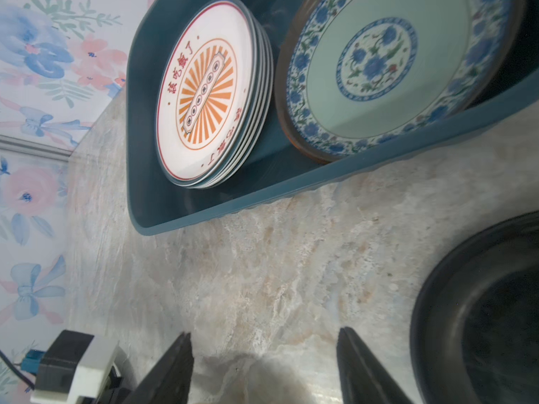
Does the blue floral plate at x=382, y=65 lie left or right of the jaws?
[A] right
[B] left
[A]

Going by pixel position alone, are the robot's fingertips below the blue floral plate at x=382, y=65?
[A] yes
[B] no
[A]

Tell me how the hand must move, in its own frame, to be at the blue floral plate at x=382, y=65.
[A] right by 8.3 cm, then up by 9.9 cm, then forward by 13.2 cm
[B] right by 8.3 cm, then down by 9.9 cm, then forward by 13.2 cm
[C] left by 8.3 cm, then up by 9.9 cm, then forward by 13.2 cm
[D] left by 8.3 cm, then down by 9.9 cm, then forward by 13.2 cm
[A]

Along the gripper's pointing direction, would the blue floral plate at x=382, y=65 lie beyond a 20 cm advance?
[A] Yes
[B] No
[B]

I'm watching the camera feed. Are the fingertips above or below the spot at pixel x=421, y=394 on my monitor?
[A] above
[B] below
[A]

